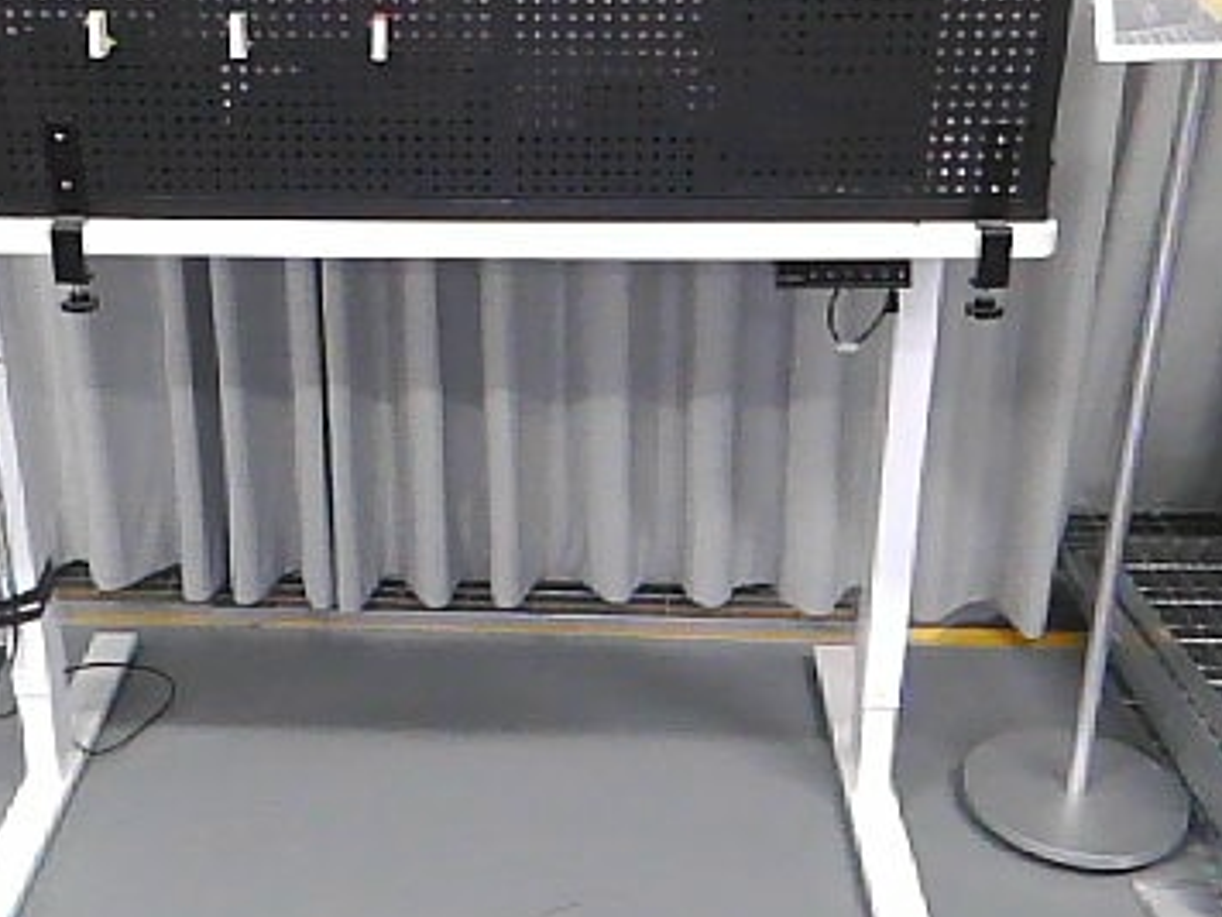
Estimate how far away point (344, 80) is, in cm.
152.2
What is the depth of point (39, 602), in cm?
206.2
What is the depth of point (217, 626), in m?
2.52
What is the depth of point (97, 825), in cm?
212.0
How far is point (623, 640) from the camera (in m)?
2.54
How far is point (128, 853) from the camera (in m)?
2.15
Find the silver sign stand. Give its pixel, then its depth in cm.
(1055, 798), 216.6 cm
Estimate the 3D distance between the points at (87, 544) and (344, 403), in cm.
52.6
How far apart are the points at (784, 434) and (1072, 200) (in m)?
0.50
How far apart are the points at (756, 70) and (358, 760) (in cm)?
111.2
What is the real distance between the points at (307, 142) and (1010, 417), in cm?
127.8
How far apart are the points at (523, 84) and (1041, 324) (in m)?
1.08
